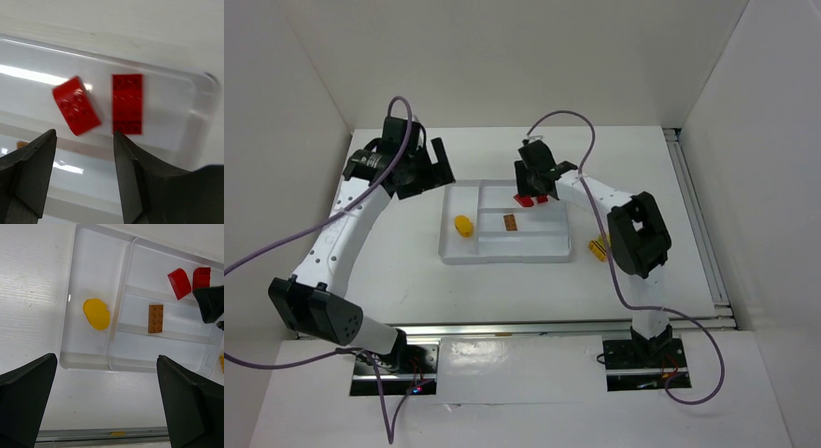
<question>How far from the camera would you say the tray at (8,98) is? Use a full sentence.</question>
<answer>Looking through the camera, the tray at (8,98) is about 215 mm away.</answer>
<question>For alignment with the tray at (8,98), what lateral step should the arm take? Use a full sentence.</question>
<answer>Relative to the jaws, the side-to-side position of the tray at (8,98) is 93 mm to the left.</answer>
